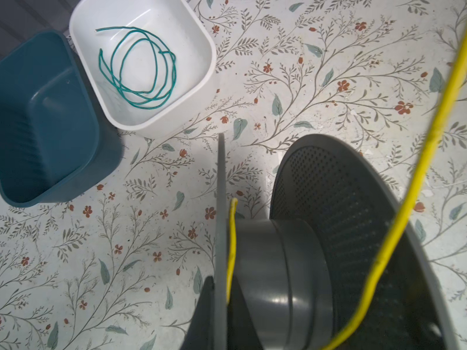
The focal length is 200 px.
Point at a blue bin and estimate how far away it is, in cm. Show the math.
Pixel: (53, 137)
Edge pixels: (3, 59), (76, 196)
Apparent span = √((76 - 3)² + (196 - 59)²) = 155 px
Physical span ≈ 24.8 cm
Distance from the camera = focal length × physical span / apparent span = 200 × 24.8 / 155 = 32.0 cm
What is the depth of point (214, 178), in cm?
27.9
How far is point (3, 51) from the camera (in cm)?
40.1
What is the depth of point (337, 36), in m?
0.283
